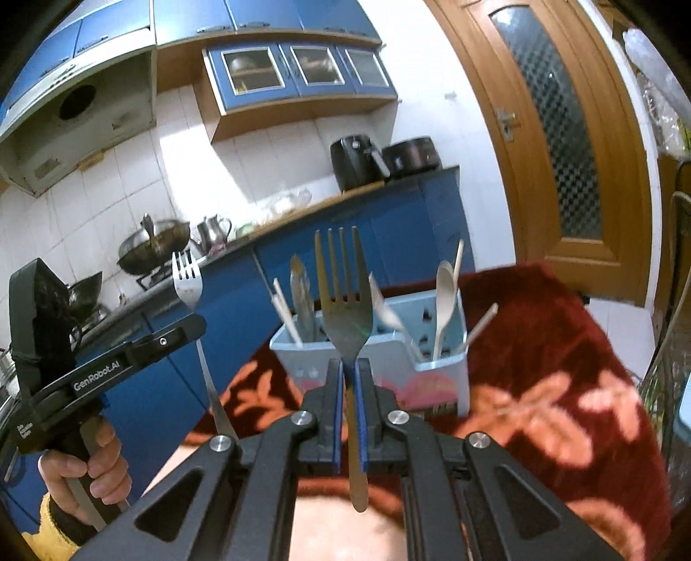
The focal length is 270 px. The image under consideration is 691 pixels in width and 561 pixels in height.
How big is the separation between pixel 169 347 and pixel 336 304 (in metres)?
0.12

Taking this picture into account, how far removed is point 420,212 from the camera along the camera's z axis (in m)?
1.18

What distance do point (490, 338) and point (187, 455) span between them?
451 millimetres

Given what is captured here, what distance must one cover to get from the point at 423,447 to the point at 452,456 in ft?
0.03

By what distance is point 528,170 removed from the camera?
99.7 centimetres

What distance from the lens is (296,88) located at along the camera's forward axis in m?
0.91

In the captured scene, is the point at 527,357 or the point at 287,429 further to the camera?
the point at 527,357

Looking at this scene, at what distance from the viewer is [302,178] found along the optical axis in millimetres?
1334

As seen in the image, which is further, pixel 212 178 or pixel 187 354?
pixel 212 178

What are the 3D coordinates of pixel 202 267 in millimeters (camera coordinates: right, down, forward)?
(-396, -89, 652)

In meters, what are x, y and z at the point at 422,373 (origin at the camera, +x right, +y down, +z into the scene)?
(0.065, 0.064, 0.216)

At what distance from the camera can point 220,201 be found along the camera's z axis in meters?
1.10

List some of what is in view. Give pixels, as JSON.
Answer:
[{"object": "larger fork", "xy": [346, 297]}, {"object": "pale blue utensil caddy", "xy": [445, 358]}]

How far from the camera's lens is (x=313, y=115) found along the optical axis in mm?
1237

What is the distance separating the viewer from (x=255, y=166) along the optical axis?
117.2 centimetres

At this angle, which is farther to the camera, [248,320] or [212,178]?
[212,178]

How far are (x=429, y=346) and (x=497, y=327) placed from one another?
4.89 inches

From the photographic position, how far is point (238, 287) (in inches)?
29.14
